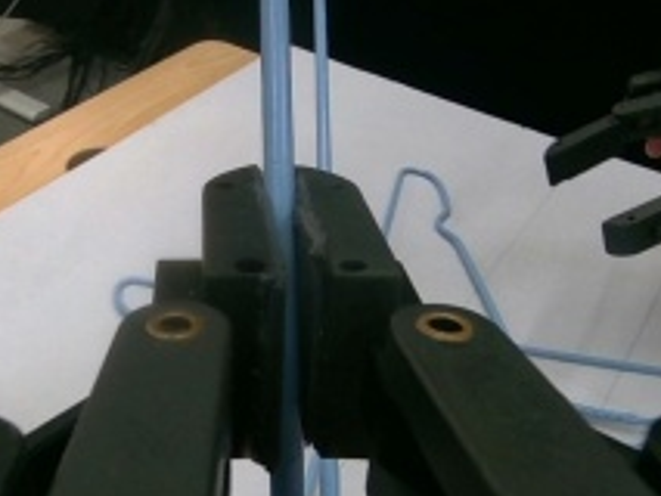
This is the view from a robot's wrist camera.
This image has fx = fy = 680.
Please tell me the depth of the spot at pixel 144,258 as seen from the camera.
17.1 inches
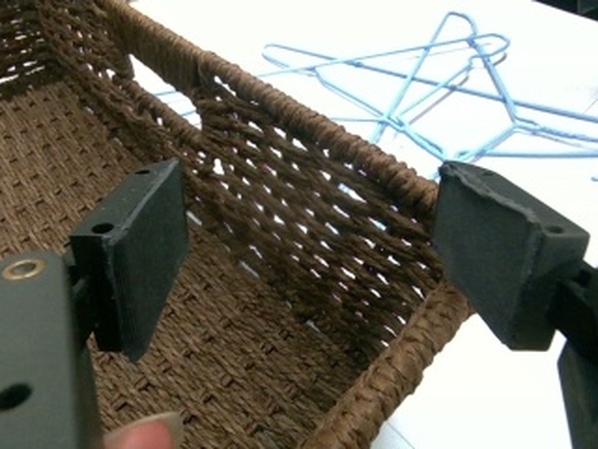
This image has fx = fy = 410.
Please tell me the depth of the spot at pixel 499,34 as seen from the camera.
18.5 inches
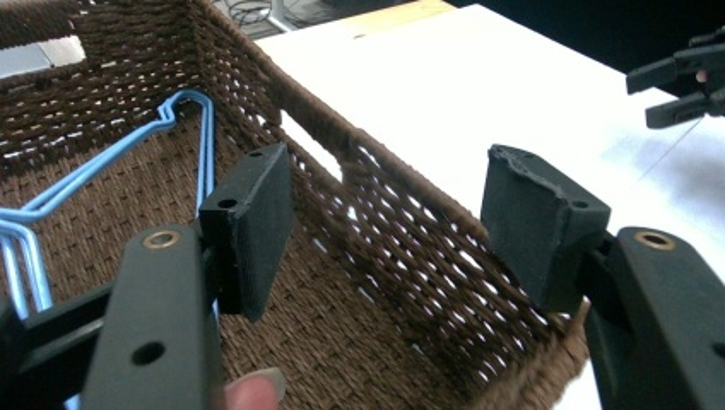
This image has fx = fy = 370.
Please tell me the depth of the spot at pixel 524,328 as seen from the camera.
6.5 inches
